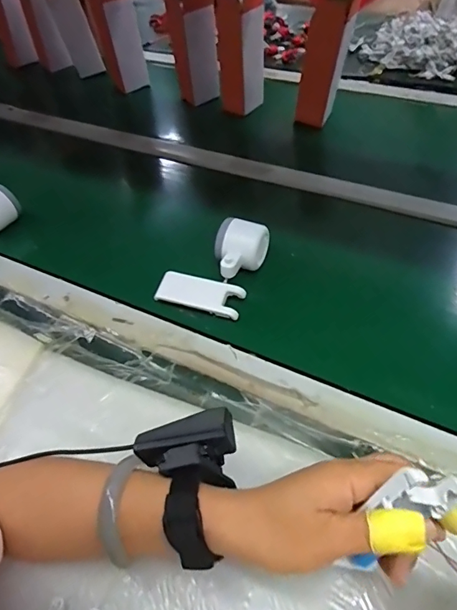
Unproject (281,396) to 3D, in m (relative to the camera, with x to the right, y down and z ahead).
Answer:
(0.052, 0.089, 0.442)

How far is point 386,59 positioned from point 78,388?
0.91 meters

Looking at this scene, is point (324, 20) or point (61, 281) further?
point (324, 20)

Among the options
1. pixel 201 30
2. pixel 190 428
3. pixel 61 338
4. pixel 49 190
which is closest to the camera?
pixel 190 428

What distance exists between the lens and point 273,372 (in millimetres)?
464

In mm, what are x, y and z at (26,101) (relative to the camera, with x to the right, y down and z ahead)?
(-533, -537, 1109)

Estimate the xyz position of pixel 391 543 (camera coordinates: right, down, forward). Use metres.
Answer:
(0.089, 0.129, 0.251)

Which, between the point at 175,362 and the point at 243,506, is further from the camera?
the point at 175,362

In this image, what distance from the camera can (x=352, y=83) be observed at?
834 mm

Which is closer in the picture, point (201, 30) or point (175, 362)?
point (175, 362)

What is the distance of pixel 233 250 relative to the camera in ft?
1.73

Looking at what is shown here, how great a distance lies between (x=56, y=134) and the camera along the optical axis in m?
0.84

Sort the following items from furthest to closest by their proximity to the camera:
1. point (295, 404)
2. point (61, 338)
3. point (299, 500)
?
point (61, 338)
point (295, 404)
point (299, 500)

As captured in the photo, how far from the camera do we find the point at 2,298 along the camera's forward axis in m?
0.55

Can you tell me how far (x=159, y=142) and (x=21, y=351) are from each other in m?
0.47

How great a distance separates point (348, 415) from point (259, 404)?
3.34 inches

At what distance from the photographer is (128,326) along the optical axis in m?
0.51

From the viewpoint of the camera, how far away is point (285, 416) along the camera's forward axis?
43.0 centimetres

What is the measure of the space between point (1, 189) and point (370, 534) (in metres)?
0.62

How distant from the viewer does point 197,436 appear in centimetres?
31.8

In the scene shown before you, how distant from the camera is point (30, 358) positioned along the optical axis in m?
0.48

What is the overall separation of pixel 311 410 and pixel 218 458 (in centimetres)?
13.7

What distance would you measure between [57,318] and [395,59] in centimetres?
86.0
